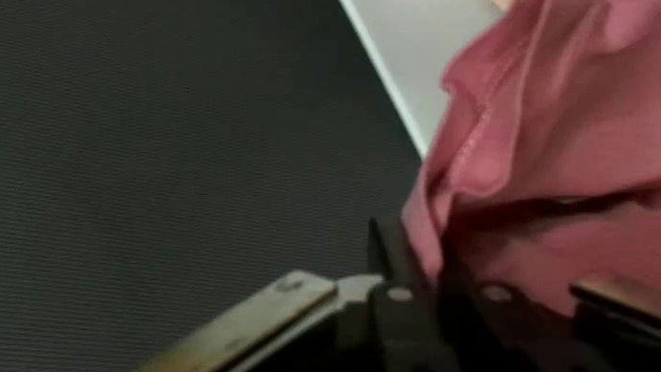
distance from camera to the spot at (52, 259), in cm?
I'd say 40.0cm.
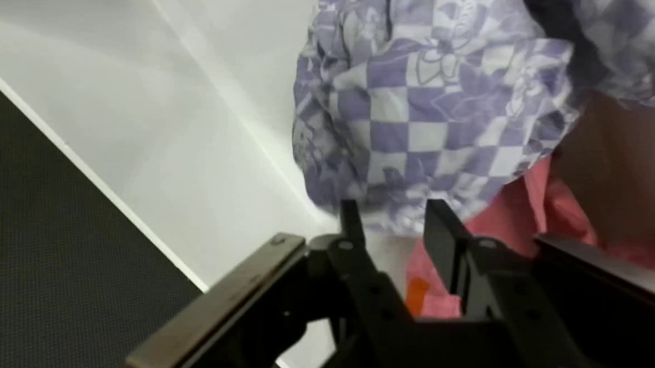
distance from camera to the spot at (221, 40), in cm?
I'd say 35.3cm.
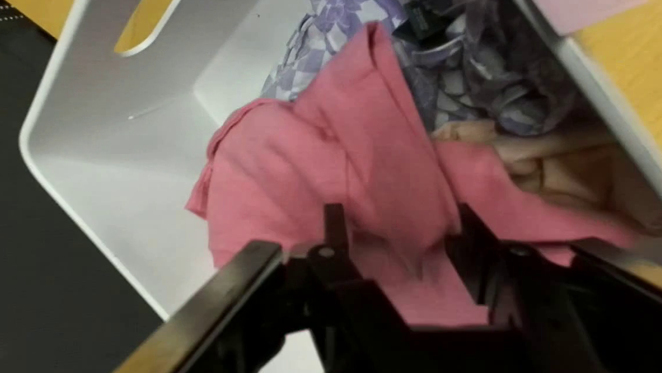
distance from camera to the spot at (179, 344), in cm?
I'd say 8.5cm.
